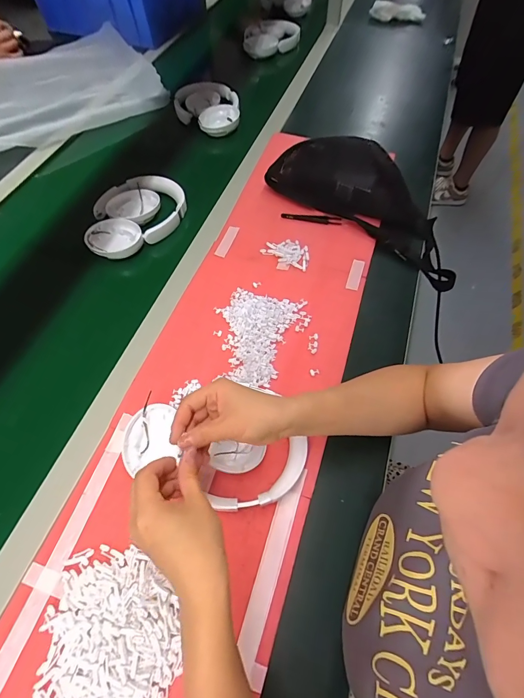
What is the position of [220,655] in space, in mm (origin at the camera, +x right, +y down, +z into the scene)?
(-30, 219, 256)

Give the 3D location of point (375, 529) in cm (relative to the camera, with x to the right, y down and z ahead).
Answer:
(10.1, 16.1, 32.2)

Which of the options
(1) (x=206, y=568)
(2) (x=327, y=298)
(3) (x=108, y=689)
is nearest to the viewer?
(1) (x=206, y=568)

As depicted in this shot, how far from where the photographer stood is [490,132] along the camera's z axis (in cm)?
149.8

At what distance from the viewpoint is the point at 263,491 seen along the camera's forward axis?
42.2 centimetres

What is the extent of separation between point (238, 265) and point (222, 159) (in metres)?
0.48

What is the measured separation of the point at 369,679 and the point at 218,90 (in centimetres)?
114.6

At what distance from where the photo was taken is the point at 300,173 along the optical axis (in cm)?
66.0

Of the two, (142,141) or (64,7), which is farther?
(64,7)

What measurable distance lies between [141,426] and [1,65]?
1154 millimetres

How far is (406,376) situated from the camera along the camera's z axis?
42.4 cm

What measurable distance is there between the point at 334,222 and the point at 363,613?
591mm

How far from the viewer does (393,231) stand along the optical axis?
25.08 inches

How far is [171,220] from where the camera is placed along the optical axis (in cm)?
65.5

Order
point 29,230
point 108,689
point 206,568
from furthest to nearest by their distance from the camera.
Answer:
point 29,230, point 108,689, point 206,568

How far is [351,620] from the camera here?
28.5cm

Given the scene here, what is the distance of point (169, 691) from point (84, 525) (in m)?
0.18

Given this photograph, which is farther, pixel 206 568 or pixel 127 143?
pixel 127 143

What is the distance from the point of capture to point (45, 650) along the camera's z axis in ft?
1.13

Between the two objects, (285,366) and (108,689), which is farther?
(285,366)

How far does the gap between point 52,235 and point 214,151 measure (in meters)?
0.44

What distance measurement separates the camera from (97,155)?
879 mm

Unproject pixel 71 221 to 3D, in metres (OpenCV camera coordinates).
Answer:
(-0.446, -0.297, 0.841)
